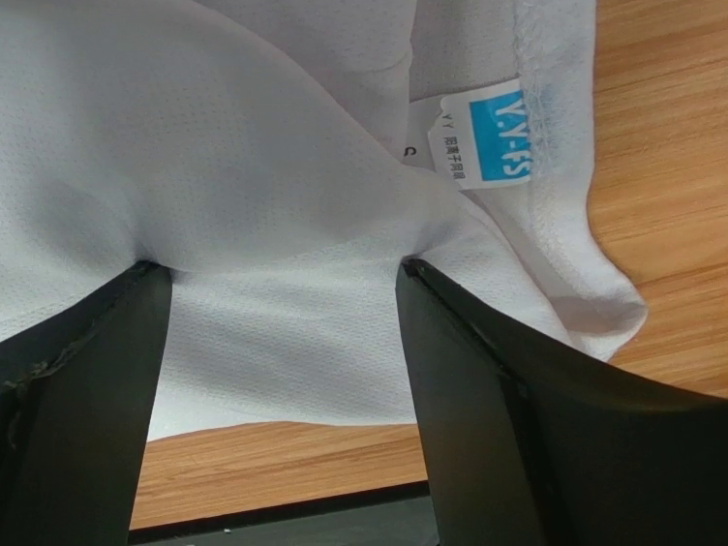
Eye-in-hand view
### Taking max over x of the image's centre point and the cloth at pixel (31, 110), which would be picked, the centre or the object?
the centre

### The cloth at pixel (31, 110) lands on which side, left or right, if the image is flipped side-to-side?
right

